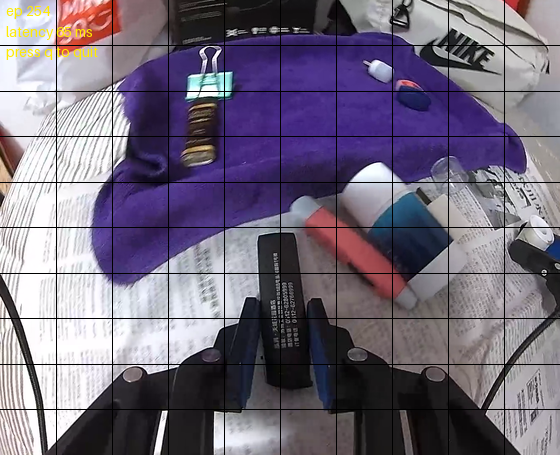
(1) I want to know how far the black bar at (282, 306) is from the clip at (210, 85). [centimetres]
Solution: 20.1 cm.
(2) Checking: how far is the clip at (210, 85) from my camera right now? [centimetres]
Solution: 20.6 cm.
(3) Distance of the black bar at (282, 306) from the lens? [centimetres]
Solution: 11.4 cm.
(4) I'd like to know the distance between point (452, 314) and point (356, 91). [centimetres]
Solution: 22.0 cm.
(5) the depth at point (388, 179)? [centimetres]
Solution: 12.9 cm.
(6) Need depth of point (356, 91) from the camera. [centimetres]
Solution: 23.0 cm.
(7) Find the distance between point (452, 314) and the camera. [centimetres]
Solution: 12.2 cm.
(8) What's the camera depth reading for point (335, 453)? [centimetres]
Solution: 8.3 cm.
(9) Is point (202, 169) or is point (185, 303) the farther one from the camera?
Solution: Point (202, 169).
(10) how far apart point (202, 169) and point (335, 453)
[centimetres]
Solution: 18.3 cm.
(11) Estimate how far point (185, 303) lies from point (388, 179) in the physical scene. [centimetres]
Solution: 12.7 cm.
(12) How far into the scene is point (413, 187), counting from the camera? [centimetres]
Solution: 17.2 cm.
